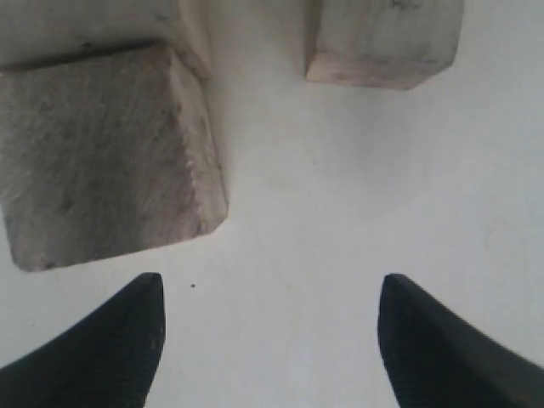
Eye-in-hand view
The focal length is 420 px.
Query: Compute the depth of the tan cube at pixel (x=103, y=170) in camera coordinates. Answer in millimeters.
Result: I'd estimate 97 mm.
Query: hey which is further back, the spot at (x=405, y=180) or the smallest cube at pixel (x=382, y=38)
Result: The farther one is the spot at (x=405, y=180).
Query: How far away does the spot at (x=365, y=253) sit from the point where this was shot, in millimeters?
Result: Roughly 155 mm from the viewpoint.
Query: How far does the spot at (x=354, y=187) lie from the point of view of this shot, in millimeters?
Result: Depth: 154 mm.
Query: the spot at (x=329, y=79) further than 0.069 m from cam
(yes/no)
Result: yes
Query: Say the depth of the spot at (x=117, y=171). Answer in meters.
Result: Roughly 0.097 m.
